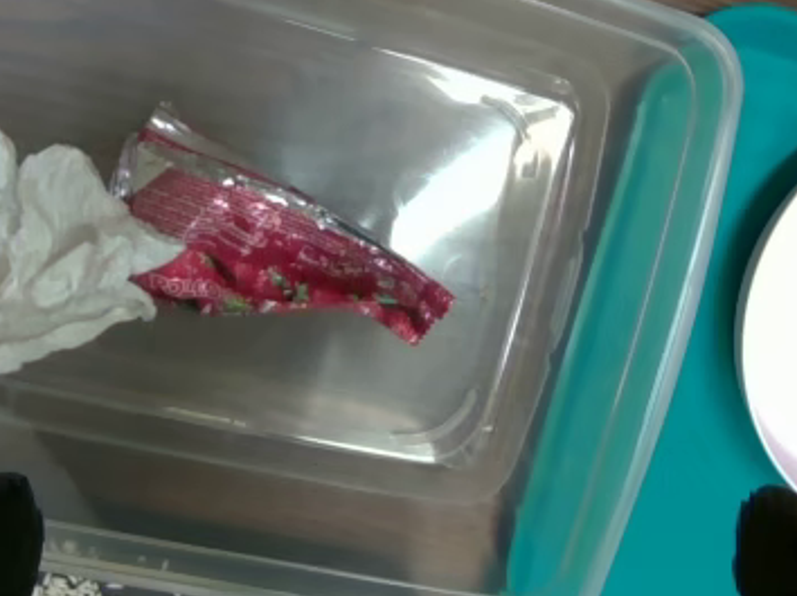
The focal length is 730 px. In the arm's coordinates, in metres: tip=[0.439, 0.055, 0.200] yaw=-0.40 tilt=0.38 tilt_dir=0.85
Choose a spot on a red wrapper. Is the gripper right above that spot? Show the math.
Red wrapper: pixel (289, 255)
Where the gripper would land: (328, 305)
Gap right in the picture ≈ -0.014 m
Gap up in the picture ≈ 0.019 m
Picture right, in the arm's axes = (cos(yaw), sin(yaw)) = (cos(-0.40), sin(-0.40)) = (0.921, -0.389)
Picture up, in the arm's axes = (-sin(yaw), cos(yaw)) = (0.389, 0.921)
Move = gap right · picture right + gap up · picture up = -0.014 · (0.921, -0.389) + 0.019 · (0.389, 0.921) = (-0.006, 0.023) m
New position = tip + move = (0.439, 0.055) + (-0.006, 0.023) = (0.433, 0.078) m
Length of the move = √((-0.006)² + 0.023²) = 0.024 m
Lined up (within 0.02 m)? 0.024 ≥ 0.02, so no
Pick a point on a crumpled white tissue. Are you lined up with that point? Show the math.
Crumpled white tissue: pixel (10, 255)
Where the gripper would land: (328, 305)
Gap right in the picture ≈ -0.108 m
Gap up in the picture ≈ 0.019 m
Picture right, in the arm's axes = (cos(yaw), sin(yaw)) = (cos(-0.40), sin(-0.40)) = (0.921, -0.389)
Picture up, in the arm's axes = (-sin(yaw), cos(yaw)) = (0.389, 0.921)
Move = gap right · picture right + gap up · picture up = -0.108 · (0.921, -0.389) + 0.019 · (0.389, 0.921) = (-0.092, 0.060) m
New position = tip + move = (0.439, 0.055) + (-0.092, 0.060) = (0.347, 0.115) m
Length of the move = √((-0.092)² + 0.060²) = 0.110 m
Lined up (within 0.02 m)? 0.110 ≥ 0.02, so no
